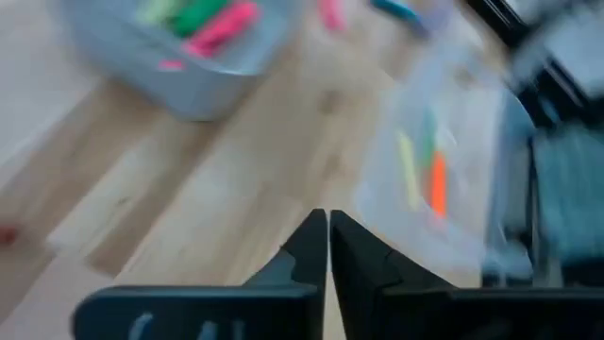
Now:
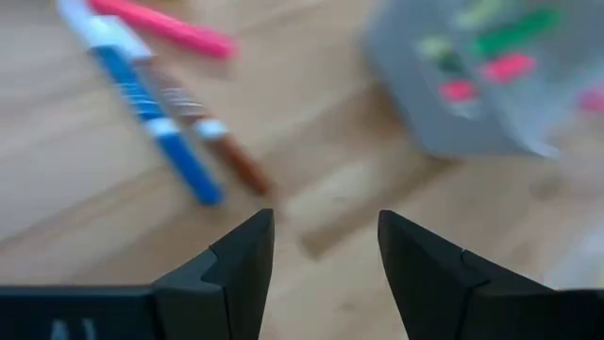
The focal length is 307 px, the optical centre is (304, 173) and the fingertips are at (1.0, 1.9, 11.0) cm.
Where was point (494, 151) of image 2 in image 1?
[215, 88]
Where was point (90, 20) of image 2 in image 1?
out of view
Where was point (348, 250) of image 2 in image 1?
[154, 246]
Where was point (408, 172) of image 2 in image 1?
[185, 144]
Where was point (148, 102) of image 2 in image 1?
out of view
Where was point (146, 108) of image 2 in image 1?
out of view
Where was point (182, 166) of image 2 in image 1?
out of view
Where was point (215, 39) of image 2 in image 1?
out of view
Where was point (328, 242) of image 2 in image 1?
[126, 252]
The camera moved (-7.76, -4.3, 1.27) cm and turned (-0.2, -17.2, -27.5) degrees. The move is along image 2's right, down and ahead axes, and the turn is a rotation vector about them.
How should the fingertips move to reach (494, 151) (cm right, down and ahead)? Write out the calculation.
Same point in image 1: (215, 88)
Lens distortion: small
Corrected for the turn = (215, 88) rotated by (0.2, 17.2, 27.5) degrees = (354, 79)
Disparity in x = 354 - 494 = -140 px
Pixels from centre = 354 - 304 = 50 px
Depth = (focal length * move right - pixels from centre * move ahead) / disparity = (307 * (-7.76) - 50 * 1.27) / (-140) = (-2382.32 - 63.5) / (-140) = -2445.82 / (-140) = 17.5 cm
Right of the camera = (x - centre x) * depth / focal length = (494 - 304) * 17.5 / 307 = 10.8 cm
Down from the camera = (y - centre y) * depth / focal length = (151 - 173) * 17.5 / 307 = -1.3 cm
Offset = (right, down, depth) - fingertips = (10.8, -1.3, 17.5) - (1.0, 1.9, 11.0) = (9.8, -3.2, 6.5) cm
Would closing now pinch that exact spot? no
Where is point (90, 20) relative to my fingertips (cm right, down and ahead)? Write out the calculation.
Same point in image 1: out of view, so can't triangulate
Depth: about 16.2 cm
Right of the camera: about -11.5 cm
Down from the camera: about -8.2 cm
Offset = (right, down, depth) - fingertips = (-11.5, -8.2, 16.2) - (1.0, 1.9, 11.0) = (-12.5, -10.1, 5.2) cm
Would closing now pinch that exact spot? no
